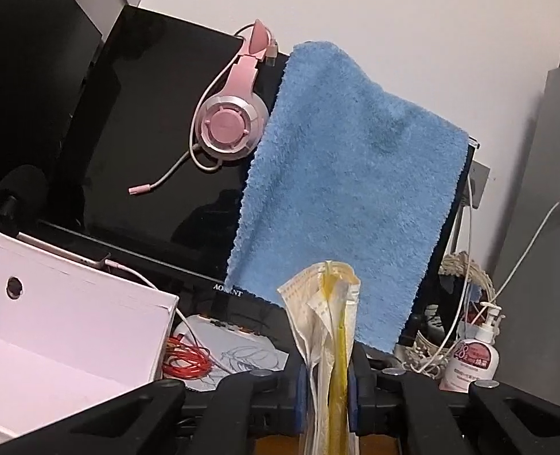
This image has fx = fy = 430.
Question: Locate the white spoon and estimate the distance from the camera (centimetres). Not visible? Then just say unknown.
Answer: unknown

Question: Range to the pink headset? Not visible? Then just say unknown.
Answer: Roughly 52.7 cm.

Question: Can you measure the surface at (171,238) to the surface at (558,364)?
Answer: Somewhere around 56.5 cm.

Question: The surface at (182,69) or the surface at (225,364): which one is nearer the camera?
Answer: The closer one is the surface at (225,364).

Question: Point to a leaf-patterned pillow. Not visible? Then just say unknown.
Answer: unknown

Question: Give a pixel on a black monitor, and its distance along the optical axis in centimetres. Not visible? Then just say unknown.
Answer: (147,152), 56.5 cm

